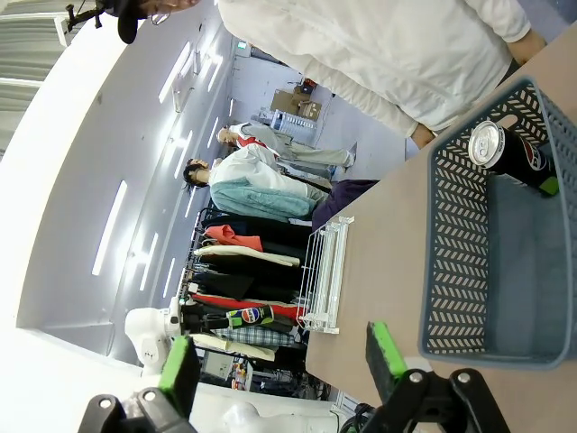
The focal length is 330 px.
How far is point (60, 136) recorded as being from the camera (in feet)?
7.049

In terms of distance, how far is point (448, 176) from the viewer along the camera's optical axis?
18.10 inches

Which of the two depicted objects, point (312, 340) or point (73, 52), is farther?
point (73, 52)

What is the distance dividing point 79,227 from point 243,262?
1912 mm

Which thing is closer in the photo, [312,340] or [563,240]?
[563,240]

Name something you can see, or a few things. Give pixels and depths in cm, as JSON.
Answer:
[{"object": "basket", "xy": [451, 271], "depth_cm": 42.0}]

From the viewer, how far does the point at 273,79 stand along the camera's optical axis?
5.488m

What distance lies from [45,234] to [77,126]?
37.45 inches

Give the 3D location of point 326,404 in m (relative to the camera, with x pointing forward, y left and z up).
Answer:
(2.011, -0.261, -1.256)

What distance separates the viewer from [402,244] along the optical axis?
0.710m

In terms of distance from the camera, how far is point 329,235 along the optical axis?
1193 millimetres

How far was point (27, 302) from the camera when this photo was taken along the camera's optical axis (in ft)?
6.612

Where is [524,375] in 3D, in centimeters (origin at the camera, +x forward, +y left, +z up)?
(31.0, -30.5, -19.8)

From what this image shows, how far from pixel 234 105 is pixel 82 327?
455.5 cm

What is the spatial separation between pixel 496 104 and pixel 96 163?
3.254 m

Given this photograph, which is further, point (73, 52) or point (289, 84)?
point (289, 84)

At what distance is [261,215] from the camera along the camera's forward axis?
7.440ft

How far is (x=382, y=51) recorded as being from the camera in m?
0.569
